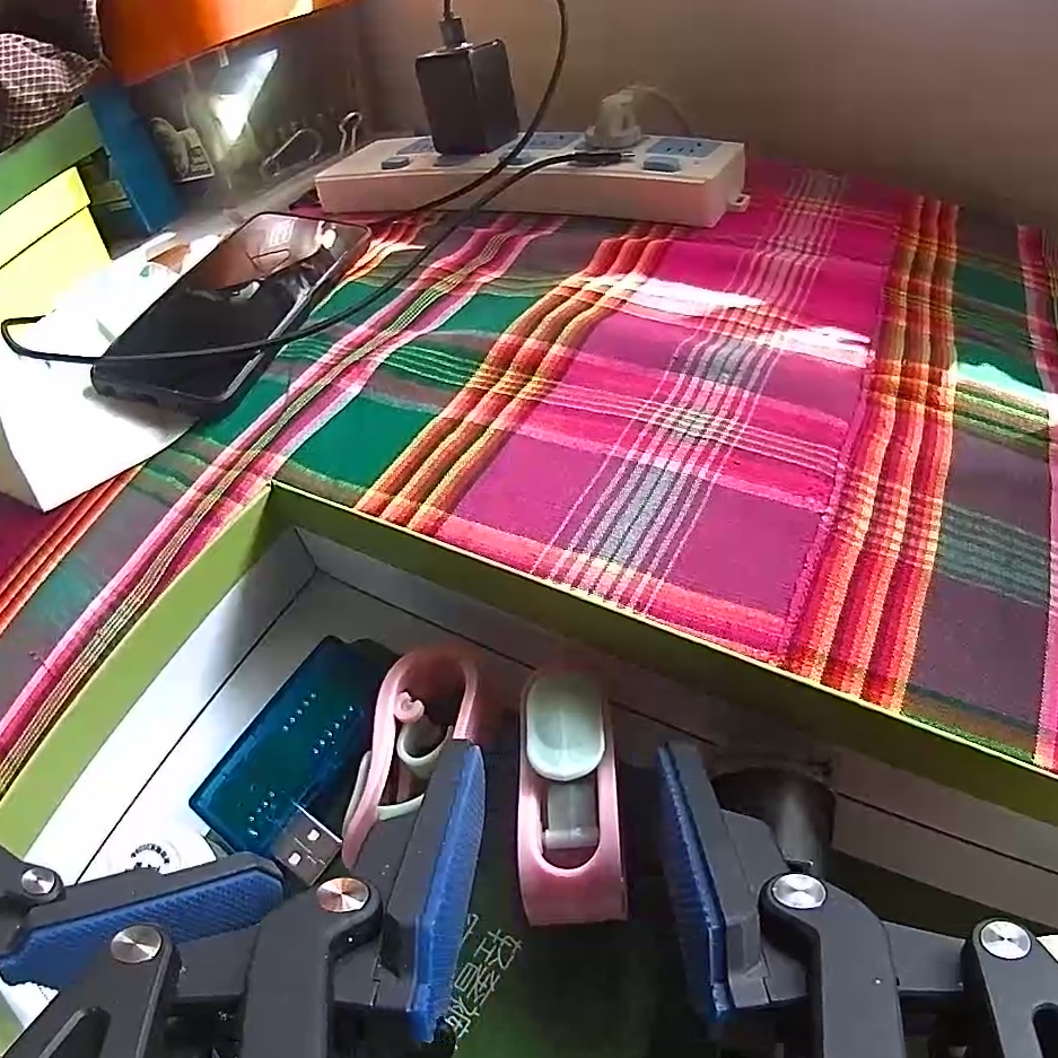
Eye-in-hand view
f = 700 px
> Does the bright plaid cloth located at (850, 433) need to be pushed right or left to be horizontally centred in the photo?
left
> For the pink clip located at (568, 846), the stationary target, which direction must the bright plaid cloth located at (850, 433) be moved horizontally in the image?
left
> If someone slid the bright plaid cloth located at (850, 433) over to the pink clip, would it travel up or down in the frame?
down
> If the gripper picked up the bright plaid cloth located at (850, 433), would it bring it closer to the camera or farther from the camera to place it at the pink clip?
closer
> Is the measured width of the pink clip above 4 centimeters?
no
